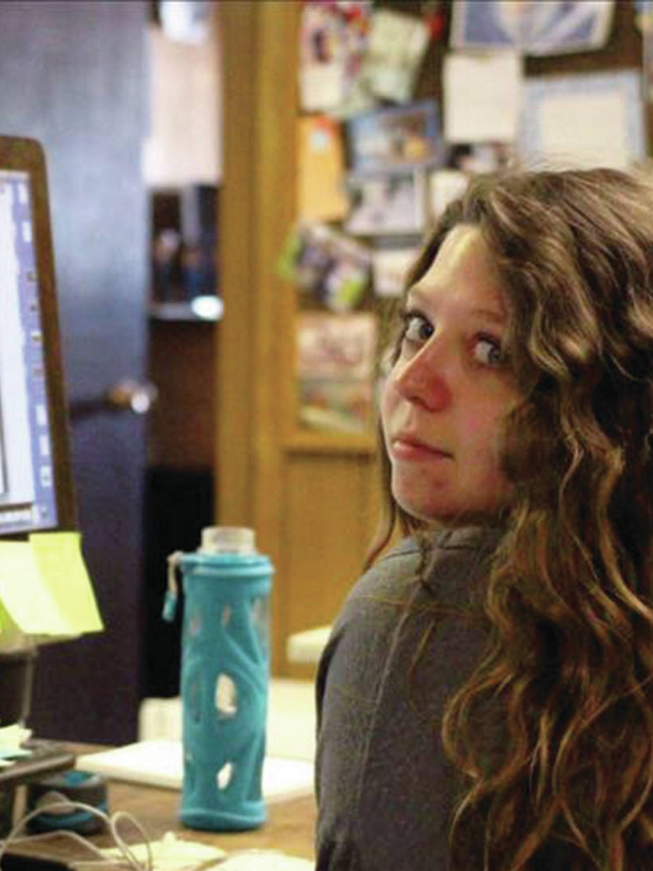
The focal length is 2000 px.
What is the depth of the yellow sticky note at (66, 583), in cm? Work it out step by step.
Opposite edges: (52, 531), (80, 635)
Actual size ≈ 8.8 cm
Apparent size = sqrt((80 - 52)^2 + (635 - 531)^2) = 108 px
Depth = focal length * actual size / apparent size = 2000 * 8.8 / 108 = 163.0 cm
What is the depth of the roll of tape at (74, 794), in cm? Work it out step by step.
Opposite edges: (28, 801), (107, 801)
Actual size ≈ 6.3 cm
Apparent size = 107 - 28 = 79 px
Depth = focal length * actual size / apparent size = 2000 * 6.3 / 79 = 159.5 cm
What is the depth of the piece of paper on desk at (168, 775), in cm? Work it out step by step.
Opposite edges: (84, 755), (313, 787)
Actual size ≈ 20.9 cm
Apparent size = sqrt((313 - 84)^2 + (787 - 755)^2) = 231 px
Depth = focal length * actual size / apparent size = 2000 * 20.9 / 231 = 181.0 cm
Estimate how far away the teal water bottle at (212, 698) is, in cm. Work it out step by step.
Opposite edges: (221, 526), (212, 833)
Actual size ≈ 24.9 cm
Apparent size = sqrt((221 - 212)^2 + (833 - 526)^2) = 307 px
Depth = focal length * actual size / apparent size = 2000 * 24.9 / 307 = 162.2 cm
